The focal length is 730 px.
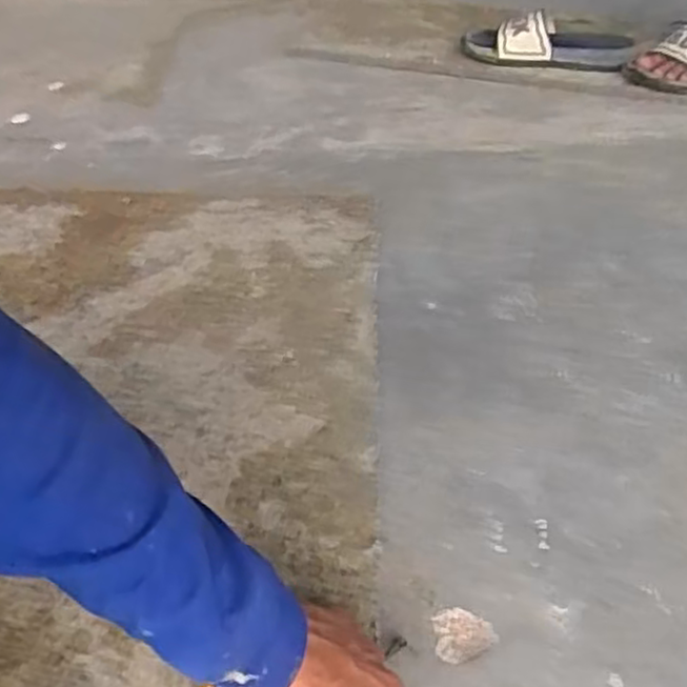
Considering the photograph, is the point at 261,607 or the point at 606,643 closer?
the point at 261,607

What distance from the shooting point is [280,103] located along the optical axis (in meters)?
1.157

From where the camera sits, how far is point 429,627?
1.713ft

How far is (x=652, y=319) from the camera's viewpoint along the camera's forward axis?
2.497ft

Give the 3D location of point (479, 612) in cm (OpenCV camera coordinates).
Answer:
(9.5, 18.8, 53.0)

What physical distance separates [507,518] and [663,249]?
1.371ft

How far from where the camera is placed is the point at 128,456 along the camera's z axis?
34.4cm

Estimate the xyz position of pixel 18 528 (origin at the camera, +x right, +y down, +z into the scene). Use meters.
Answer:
(-0.137, 0.077, 0.314)

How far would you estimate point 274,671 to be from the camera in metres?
0.364

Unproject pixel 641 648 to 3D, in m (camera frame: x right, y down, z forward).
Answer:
(0.200, 0.204, 0.509)

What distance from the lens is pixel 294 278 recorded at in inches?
30.70

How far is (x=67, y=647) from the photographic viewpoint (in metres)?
0.497

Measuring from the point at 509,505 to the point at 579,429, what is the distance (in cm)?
10.7

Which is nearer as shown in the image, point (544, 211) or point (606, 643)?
point (606, 643)

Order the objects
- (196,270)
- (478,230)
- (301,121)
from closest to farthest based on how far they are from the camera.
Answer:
(196,270) < (478,230) < (301,121)

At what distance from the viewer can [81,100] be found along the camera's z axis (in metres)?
1.155

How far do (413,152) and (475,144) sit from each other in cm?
9.0

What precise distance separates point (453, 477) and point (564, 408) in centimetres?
13.3

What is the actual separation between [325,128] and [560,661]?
0.815 m

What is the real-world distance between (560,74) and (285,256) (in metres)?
0.629

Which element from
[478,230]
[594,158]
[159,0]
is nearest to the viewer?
[478,230]

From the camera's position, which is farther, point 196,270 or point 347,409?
point 196,270

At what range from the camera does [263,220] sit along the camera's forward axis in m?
0.871
